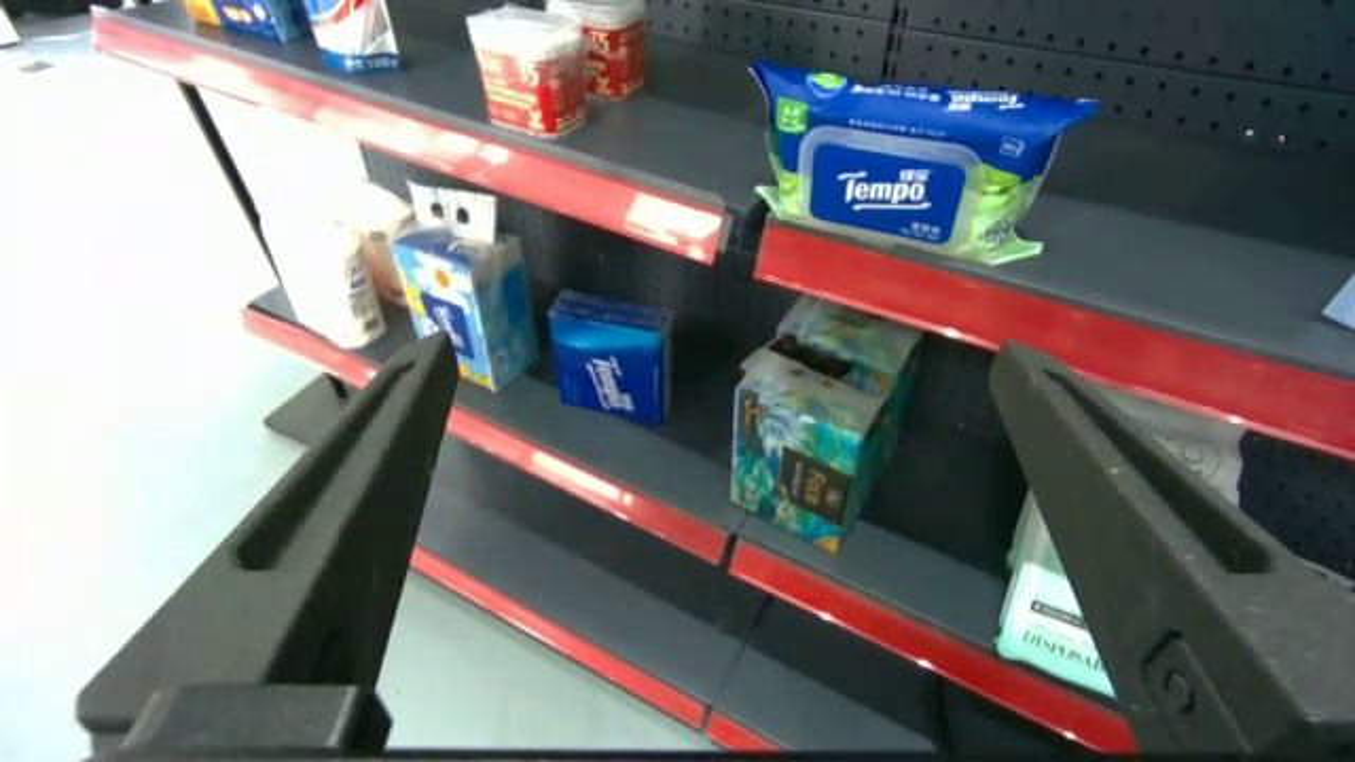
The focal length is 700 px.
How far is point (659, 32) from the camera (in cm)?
77.3
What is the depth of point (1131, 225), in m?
0.486
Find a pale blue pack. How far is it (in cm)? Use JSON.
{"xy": [462, 278], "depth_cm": 85.5}
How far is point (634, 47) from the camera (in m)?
0.628
